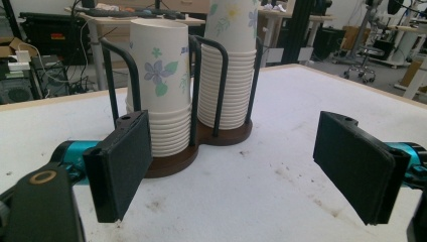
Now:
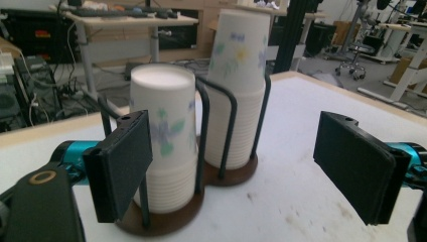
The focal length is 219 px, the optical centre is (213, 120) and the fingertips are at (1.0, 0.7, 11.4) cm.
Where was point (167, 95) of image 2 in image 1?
[161, 35]
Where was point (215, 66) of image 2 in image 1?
[209, 26]
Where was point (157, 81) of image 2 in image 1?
[153, 24]
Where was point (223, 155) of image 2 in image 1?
[216, 114]
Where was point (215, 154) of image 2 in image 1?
[208, 116]
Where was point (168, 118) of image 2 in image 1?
[163, 58]
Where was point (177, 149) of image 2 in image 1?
[171, 91]
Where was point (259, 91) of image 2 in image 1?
[250, 51]
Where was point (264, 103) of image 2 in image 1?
[256, 66]
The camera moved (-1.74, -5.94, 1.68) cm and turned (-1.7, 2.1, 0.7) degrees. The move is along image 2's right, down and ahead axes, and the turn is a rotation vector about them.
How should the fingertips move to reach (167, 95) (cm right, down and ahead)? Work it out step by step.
Match in image 1: (161, 35)
Lens distortion: small
Corrected for the turn = (161, 35) rotated by (1.7, -2.1, -0.7) degrees = (151, 27)
Disparity in y = 27 - 95 = -68 px
Pixels from centre = 27 - 120 = -93 px
Depth = (focal length * move down - pixels from centre * move ahead) / disparity = (219 * (-5.94) - (-93) * 1.68) / (-68) = (-1300.86 - (-156.24)) / (-68) = -1144.62 / (-68) = 16.8 cm
Right of the camera = (x - centre x) * depth / focal length = (167 - 213) * 16.8 / 219 = -3.5 cm
Down from the camera = (y - centre y) * depth / focal length = (95 - 120) * 16.8 / 219 = -1.9 cm
From the fingertips = (right, down, depth) - fingertips = (-3.5, -1.9, 16.8) - (1.0, 0.7, 11.4) = (-4.5, -2.6, 5.4) cm
Between the fingers? no
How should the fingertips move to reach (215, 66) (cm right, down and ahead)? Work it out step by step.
Match in image 1: (209, 26)
Lens distortion: small
Corrected for the turn = (209, 26) rotated by (1.7, -2.1, -0.7) degrees = (200, 18)
Disparity in y = 18 - 66 = -48 px
Pixels from centre = 18 - 120 = -102 px
Depth = (focal length * move down - pixels from centre * move ahead) / disparity = (219 * (-5.94) - (-102) * 1.68) / (-48) = (-1300.86 - (-171.36)) / (-48) = -1129.5 / (-48) = 23.5 cm
Right of the camera: about 0.1 cm
Down from the camera: about -5.9 cm
From the fingertips = (right, down, depth) - fingertips = (0.1, -5.9, 23.5) - (1.0, 0.7, 11.4) = (-0.9, -6.6, 12.1) cm
Between the fingers? no
